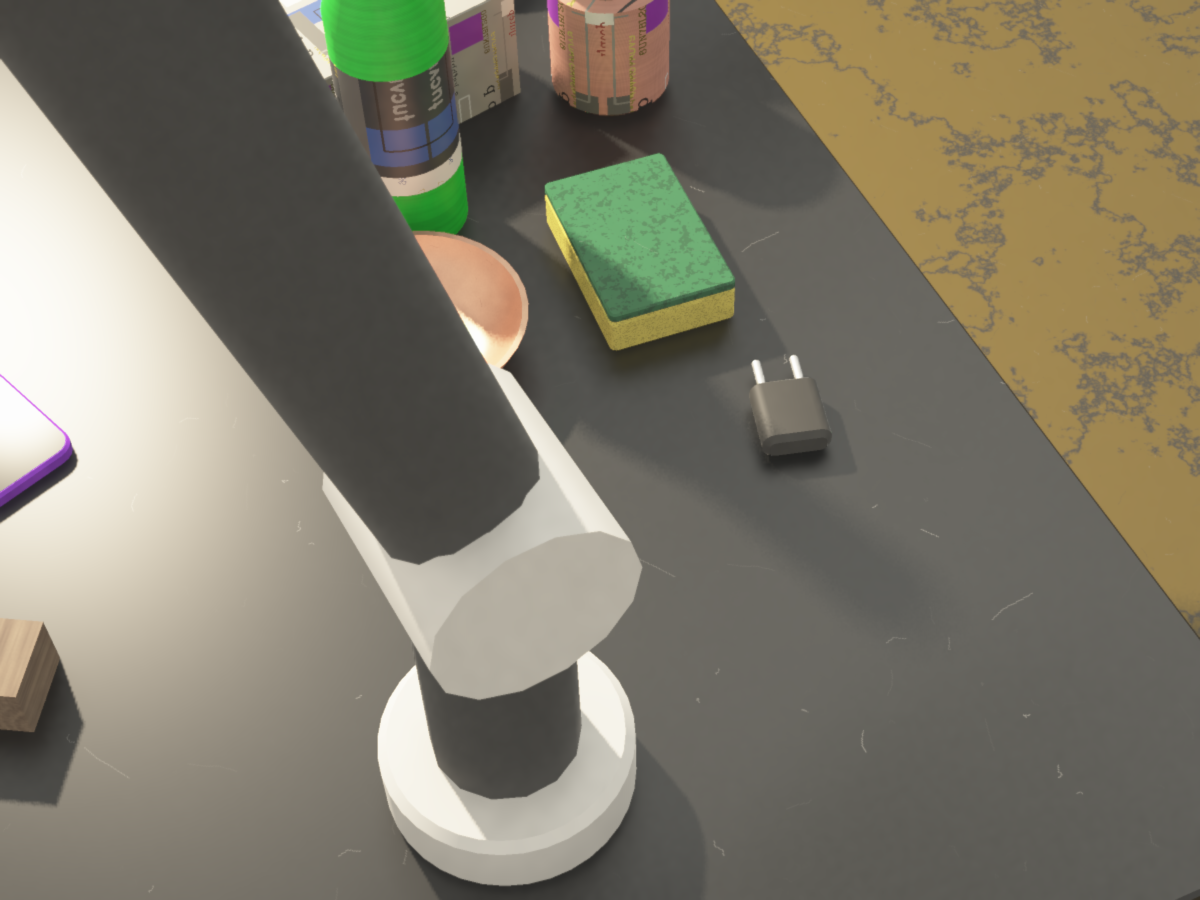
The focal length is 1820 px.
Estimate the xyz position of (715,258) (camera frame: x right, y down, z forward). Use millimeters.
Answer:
(58, -97, 923)

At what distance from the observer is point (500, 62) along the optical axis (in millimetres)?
1022

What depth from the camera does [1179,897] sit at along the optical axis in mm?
729

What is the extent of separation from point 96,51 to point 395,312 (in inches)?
5.03

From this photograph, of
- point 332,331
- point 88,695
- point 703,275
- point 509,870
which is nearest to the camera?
point 332,331

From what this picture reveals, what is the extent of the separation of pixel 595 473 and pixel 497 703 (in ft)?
0.728

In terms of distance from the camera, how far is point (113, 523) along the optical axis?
86.1cm

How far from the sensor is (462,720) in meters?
0.683

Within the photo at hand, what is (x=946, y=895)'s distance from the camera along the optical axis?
732mm

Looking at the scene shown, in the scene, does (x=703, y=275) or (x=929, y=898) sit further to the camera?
(x=703, y=275)

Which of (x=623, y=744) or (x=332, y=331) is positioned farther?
(x=623, y=744)

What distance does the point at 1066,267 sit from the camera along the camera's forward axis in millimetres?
1828

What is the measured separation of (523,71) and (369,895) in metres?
0.516

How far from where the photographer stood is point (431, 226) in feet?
3.151

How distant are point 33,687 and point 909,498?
1.326 ft

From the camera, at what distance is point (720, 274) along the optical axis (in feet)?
3.003

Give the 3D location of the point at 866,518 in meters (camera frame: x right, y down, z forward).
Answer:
(0.124, 0.032, 0.852)
